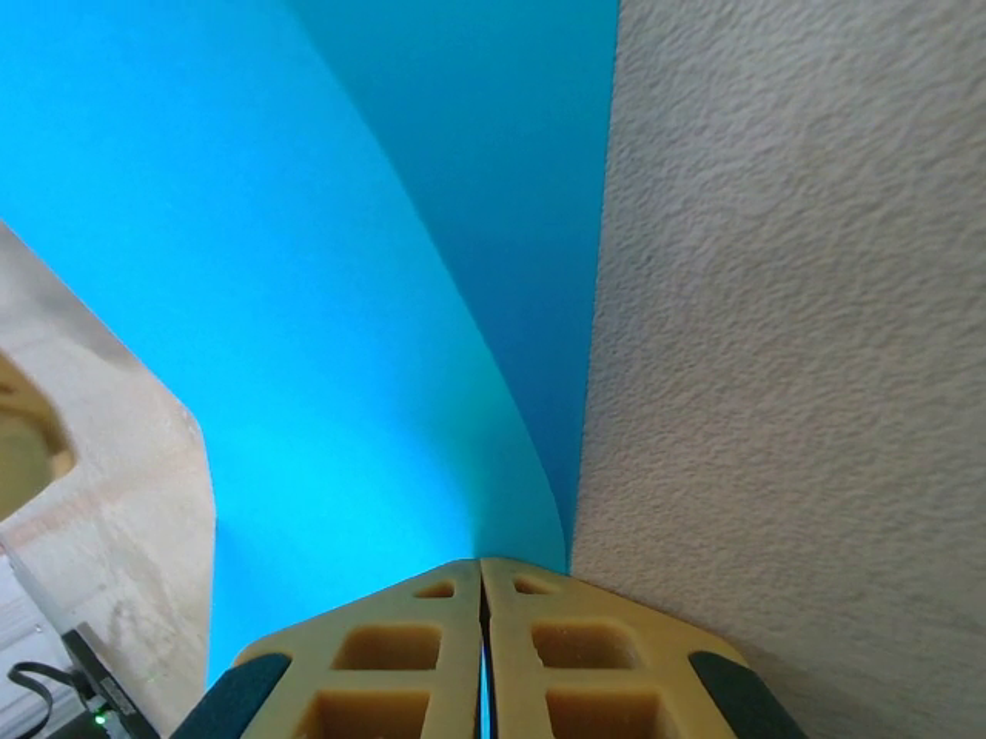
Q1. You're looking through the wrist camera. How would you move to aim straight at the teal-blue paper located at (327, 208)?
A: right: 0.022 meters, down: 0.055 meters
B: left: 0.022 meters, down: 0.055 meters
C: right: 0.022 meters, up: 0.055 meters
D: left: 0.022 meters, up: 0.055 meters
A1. D: left: 0.022 meters, up: 0.055 meters

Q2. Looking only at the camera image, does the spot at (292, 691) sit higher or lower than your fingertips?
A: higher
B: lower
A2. B: lower

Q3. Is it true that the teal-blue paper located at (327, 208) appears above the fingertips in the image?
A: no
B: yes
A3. B: yes

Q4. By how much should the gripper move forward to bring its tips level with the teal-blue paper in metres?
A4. 0.012 meters

